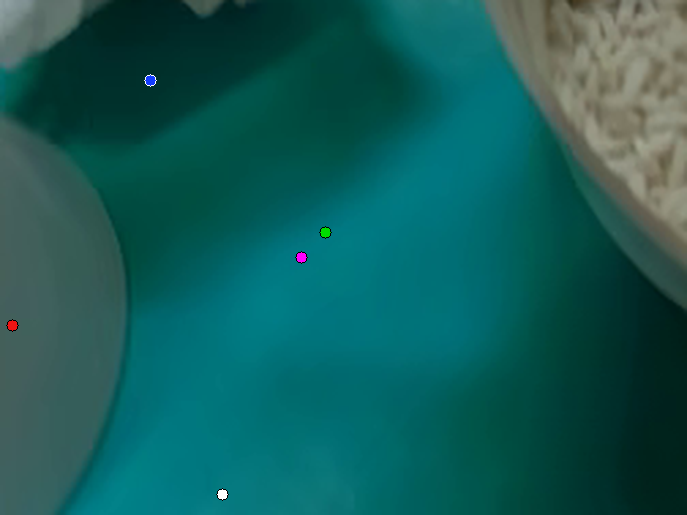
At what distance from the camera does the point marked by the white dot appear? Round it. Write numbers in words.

twelve centimetres

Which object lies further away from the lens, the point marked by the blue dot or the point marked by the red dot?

the point marked by the blue dot

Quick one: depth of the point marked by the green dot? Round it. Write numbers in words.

thirteen centimetres

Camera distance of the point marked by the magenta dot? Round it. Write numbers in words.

thirteen centimetres

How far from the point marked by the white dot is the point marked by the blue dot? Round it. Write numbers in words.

six centimetres

